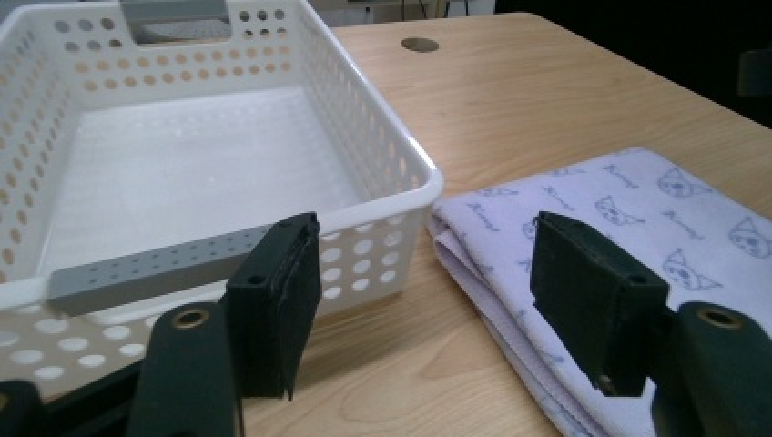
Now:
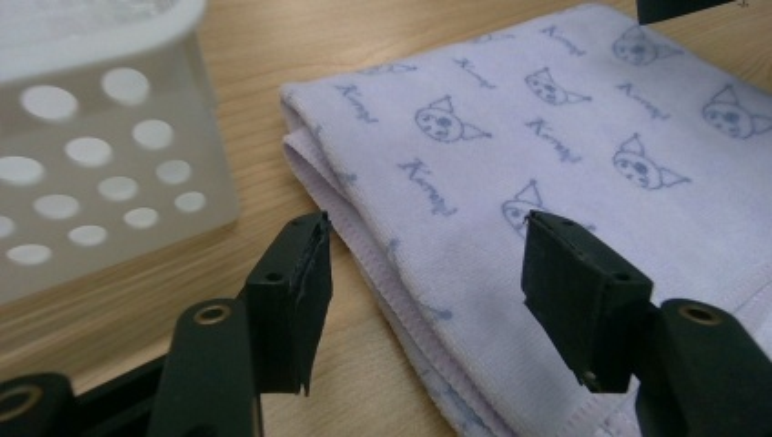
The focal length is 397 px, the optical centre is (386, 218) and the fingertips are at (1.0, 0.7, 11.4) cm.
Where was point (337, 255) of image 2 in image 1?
[470, 319]
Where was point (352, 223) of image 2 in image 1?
[486, 297]
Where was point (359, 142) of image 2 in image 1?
[490, 245]
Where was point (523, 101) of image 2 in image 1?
[595, 220]
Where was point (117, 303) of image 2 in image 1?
[333, 338]
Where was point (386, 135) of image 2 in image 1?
[506, 241]
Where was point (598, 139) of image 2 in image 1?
[651, 251]
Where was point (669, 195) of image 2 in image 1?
[706, 295]
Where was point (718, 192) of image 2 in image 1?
[743, 295]
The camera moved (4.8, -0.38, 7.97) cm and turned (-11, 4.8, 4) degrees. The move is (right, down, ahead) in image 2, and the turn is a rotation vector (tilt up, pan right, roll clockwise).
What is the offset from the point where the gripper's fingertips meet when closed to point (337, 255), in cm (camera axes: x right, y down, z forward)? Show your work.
Match in image 1: (470, 319)
Lens distortion: small
Corrected for the turn = (470, 319) rotated by (11, -4.8, -4) degrees = (438, 235)
Shift in x = 438 − 337 = 101 px
Pixels from centre = 438 − 386 = 52 px
Depth = (focal length × move right − pixels from centre × move ahead) / shift = (397 × 4.8 − 52 × 7.97) / 101 = (1905.6 − 414.44) / 101 = 1491.16 / 101 = 14.8 cm
Right of the camera = (x − centre x) × depth / focal length = (337 − 386) × 14.8 / 397 = -1.8 cm
Down from the camera = (y − centre y) × depth / focal length = (255 − 218) × 14.8 / 397 = 1.4 cm
Offset = (right, down, depth) − fingertips = (-1.8, 1.4, 14.8) − (1.0, 0.7, 11.4) = (-2.8, 0.7, 3.4) cm
Is that point where the fingertips would close? no
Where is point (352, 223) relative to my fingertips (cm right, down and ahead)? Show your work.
Match in image 1: (486, 297)
Lens distortion: small
Corrected for the turn = (486, 297) rotated by (11, -4.8, -4) degrees = (452, 213)
Shift in x = 452 − 352 = 100 px
Pixels from centre = 452 − 386 = 66 px
Depth = (focal length × move right − pixels from centre × move ahead) / shift = (397 × 4.8 − 66 × 7.97) / 100 = (1905.6 − 526.02) / 100 = 1379.58 / 100 = 13.8 cm
Right of the camera = (x − centre x) × depth / focal length = (352 − 386) × 13.8 / 397 = -1.2 cm
Down from the camera = (y − centre y) × depth / focal length = (223 − 218) × 13.8 / 397 = 0.2 cm
Offset = (right, down, depth) − fingertips = (-1.2, 0.2, 13.8) − (1.0, 0.7, 11.4) = (-2.2, -0.5, 2.4) cm
Is that point where the fingertips would close? no
